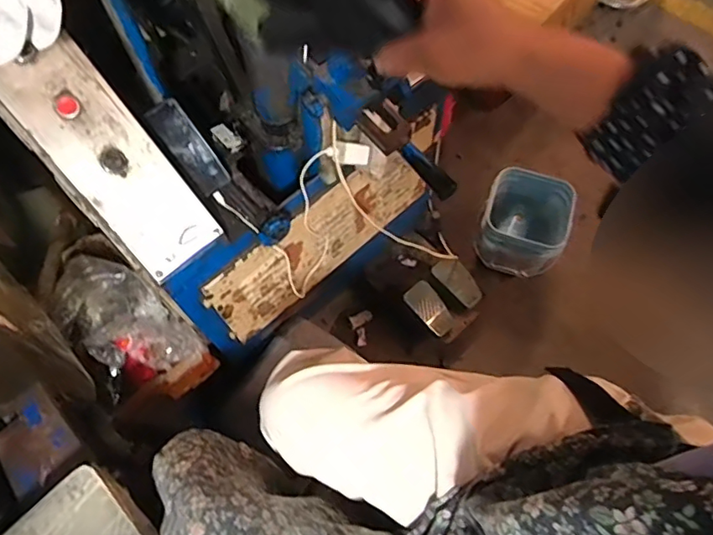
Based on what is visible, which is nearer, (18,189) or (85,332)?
(85,332)

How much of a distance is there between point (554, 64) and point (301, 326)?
0.970 meters

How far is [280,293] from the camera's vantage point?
3.674ft

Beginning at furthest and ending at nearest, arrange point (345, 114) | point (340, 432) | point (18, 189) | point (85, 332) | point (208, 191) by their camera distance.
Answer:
1. point (18, 189)
2. point (85, 332)
3. point (208, 191)
4. point (345, 114)
5. point (340, 432)

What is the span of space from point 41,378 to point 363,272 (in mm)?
877

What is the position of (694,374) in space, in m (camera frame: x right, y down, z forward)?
(0.797, 0.252, 1.288)

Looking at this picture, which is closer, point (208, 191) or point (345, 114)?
point (345, 114)

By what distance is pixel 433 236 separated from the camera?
151.9 cm

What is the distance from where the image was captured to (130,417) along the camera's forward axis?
954 mm

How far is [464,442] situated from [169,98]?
2.184 feet

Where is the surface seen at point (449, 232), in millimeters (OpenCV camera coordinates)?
(261, -98, 1539)

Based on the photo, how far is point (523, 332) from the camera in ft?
4.804

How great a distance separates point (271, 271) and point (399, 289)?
1.757ft

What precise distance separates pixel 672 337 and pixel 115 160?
121.2cm

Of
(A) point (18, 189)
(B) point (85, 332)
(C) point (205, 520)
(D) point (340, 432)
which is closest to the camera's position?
(C) point (205, 520)

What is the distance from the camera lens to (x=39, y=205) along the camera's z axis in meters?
1.324

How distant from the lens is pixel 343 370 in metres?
0.649

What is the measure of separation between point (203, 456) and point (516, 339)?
1.004 metres

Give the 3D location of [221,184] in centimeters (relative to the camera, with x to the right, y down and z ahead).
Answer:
(-22.4, -13.9, 91.0)

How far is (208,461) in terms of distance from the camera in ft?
2.159

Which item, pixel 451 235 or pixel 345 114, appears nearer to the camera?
pixel 345 114

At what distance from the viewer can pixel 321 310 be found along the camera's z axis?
146.0 centimetres

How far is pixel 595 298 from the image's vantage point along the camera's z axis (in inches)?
53.11
